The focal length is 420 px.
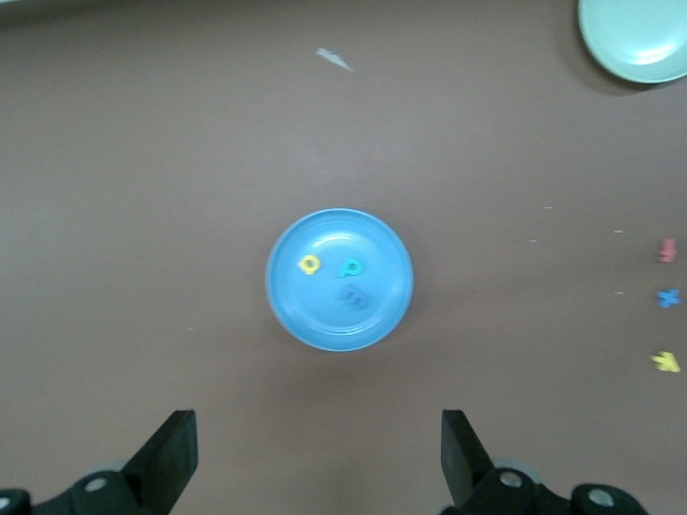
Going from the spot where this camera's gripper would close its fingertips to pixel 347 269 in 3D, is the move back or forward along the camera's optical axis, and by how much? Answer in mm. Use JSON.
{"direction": "forward", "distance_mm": 419}

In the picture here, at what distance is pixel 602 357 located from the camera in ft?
1.985

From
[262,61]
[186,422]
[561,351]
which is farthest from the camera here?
[561,351]

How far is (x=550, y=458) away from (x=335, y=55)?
26.12 inches

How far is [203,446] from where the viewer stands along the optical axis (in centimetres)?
62.1

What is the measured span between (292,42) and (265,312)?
375 millimetres

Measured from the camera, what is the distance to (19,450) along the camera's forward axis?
622mm

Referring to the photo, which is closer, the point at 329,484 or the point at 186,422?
the point at 186,422

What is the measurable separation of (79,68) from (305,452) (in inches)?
24.85

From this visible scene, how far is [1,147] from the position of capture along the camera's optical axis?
57.5cm

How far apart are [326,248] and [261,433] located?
296 millimetres

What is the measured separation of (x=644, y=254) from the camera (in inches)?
23.19

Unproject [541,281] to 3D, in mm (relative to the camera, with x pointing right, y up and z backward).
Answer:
(279, -28, -593)

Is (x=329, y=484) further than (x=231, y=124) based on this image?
Yes

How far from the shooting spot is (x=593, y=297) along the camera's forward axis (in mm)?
596

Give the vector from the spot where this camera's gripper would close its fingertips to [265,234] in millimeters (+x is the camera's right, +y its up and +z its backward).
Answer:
(-104, 101, -423)

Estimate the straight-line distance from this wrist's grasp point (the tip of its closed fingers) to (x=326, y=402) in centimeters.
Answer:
47.2

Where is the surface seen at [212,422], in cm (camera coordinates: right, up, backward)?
(-20.1, -23.9, -61.7)

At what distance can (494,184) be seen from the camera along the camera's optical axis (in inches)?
22.81

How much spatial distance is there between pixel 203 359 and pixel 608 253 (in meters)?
0.603

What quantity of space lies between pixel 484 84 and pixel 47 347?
0.729m

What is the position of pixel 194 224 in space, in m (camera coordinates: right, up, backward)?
(-0.215, 0.053, -0.586)

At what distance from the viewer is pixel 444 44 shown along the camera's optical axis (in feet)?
1.835

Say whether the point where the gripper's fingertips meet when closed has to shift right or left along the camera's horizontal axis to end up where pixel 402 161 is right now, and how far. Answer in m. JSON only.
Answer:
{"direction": "right", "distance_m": 0.087}

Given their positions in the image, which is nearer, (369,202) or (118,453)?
(369,202)

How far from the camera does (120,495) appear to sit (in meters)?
0.099

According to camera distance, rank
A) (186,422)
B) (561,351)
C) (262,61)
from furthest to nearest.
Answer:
(561,351)
(262,61)
(186,422)
